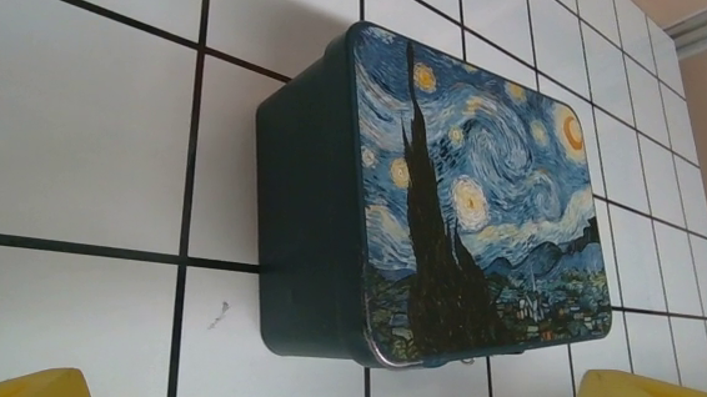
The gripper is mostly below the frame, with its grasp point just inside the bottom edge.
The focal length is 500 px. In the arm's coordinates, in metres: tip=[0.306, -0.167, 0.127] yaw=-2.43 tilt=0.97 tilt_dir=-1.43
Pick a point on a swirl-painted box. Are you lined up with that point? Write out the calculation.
Swirl-painted box: at (477, 196)
Where the gripper would land if lowered vertically: (134, 378)
Gap right in the picture ≈ 0.109 m
Gap up in the picture ≈ 0.074 m
Picture right, in the arm's axes = (cos(yaw), sin(yaw)) = (cos(-2.43), sin(-2.43)) = (-0.757, -0.653)
Picture up, in the arm's axes = (-sin(yaw), cos(yaw)) = (0.653, -0.757)
Move = gap right * picture right + gap up * picture up = 0.109 * (-0.757, -0.653) + 0.074 * (0.653, -0.757) = (-0.034, -0.127) m
Goal = tip + move = (0.306, -0.167) + (-0.034, -0.127) = (0.272, -0.294) m
Distance to move = sqrt((-0.034)^2 + (-0.127)^2) = 0.131 m
Lined up (within 0.02 m)? 0.131 >= 0.02, so no
